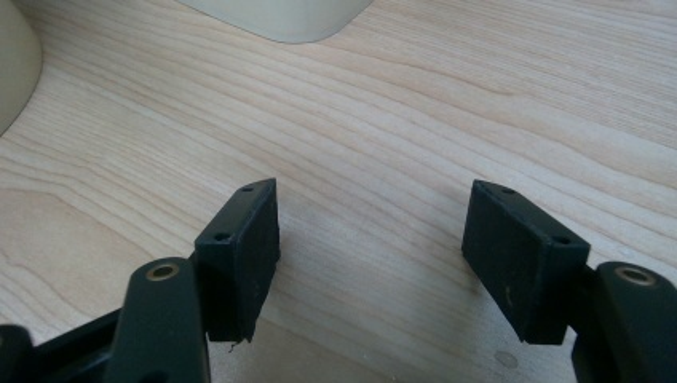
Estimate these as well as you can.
How far do you reckon the spot at [358, 327] is from the spot at [583, 177] (centimeters)? Round it. Digits only.
Answer:
9
As seen in the photo, which lies farther from the camera: the spot at [583, 177] or the spot at [358, 327]?
Answer:
spot at [583, 177]
Can you tell how far the spot at [639, 270] is from the camera (centimeters)? Round it. Digits only.
Answer:
6
which is nearer, the spot at [526, 152] or the spot at [154, 278]
Answer:
spot at [154, 278]
Tell me the distance from the viewpoint to the spot at [32, 299]. (in centimeters) Round it. Digits only.
Answer:
10
Work out how far the spot at [639, 270] is from the spot at [154, 278]. (in centimeters) Round it. Digits only.
Answer:
9
How far away does the spot at [114, 182] sit from the point where this was shot (centimeters)? Round it. Digits only.
Answer:
12
